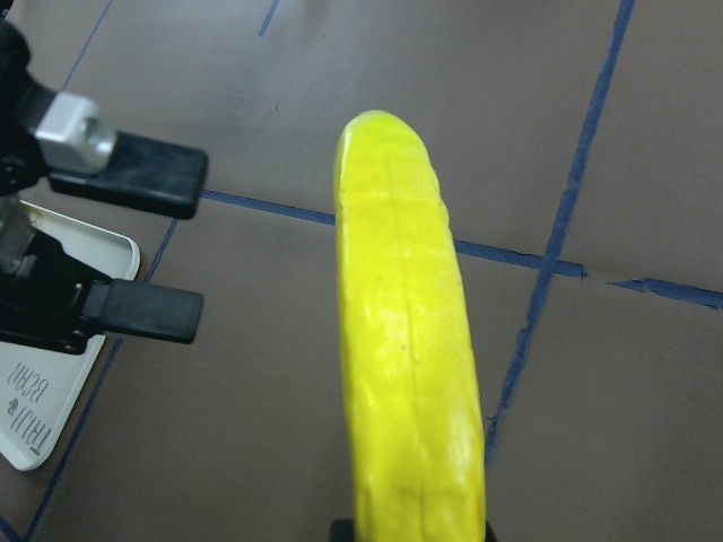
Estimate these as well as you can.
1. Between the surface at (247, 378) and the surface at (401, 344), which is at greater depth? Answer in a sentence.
Between the surface at (247, 378) and the surface at (401, 344), the more distant from the lens is the surface at (247, 378).
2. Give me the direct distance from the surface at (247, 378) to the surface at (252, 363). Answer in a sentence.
From the surface at (247, 378) to the surface at (252, 363) it is 1.4 centimetres.
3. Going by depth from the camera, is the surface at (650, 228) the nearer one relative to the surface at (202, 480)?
Yes.
